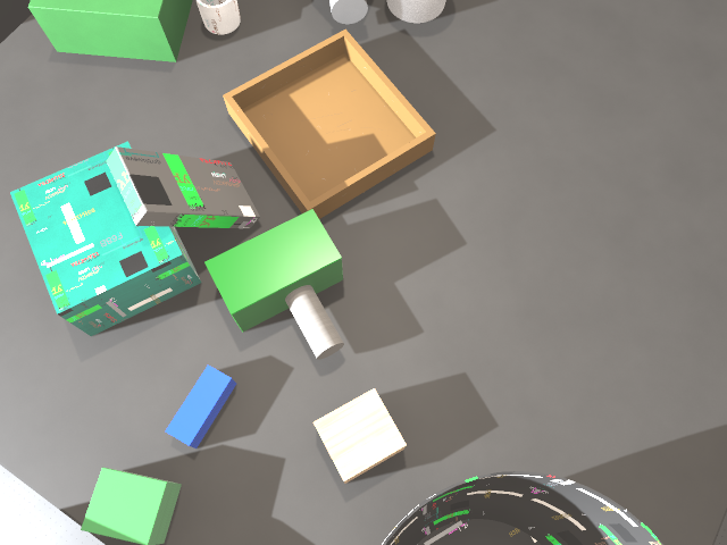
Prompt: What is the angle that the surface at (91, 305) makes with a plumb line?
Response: Approx. 0°

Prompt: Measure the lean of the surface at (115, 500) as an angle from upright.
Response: Approx. 90°

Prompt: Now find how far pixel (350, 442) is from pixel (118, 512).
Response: Approx. 0.141 meters

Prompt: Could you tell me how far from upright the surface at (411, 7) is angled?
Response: Approx. 6°

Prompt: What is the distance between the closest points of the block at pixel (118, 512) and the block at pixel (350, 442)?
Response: Approx. 0.092 meters

